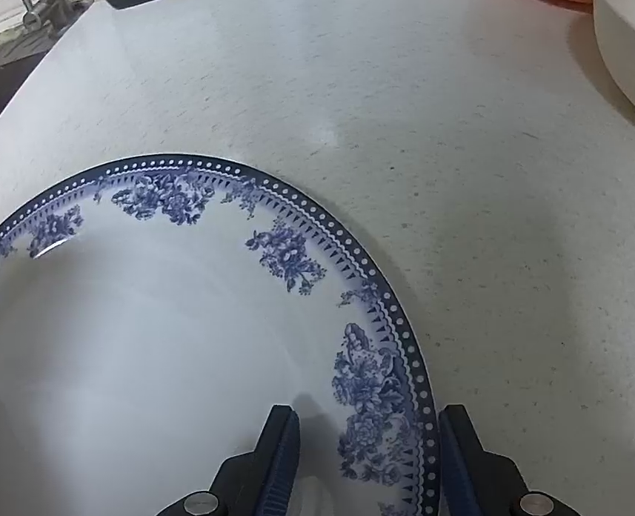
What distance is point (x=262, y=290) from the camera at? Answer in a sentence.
As far as I can tell, point (x=262, y=290) is 13.3 cm from the camera.

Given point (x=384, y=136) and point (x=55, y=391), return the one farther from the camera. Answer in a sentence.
From the camera's viewpoint, the farther of point (x=384, y=136) and point (x=55, y=391) is point (x=384, y=136).

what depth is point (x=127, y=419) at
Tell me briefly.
The range from the camera to point (x=127, y=419) is 12.2 cm.

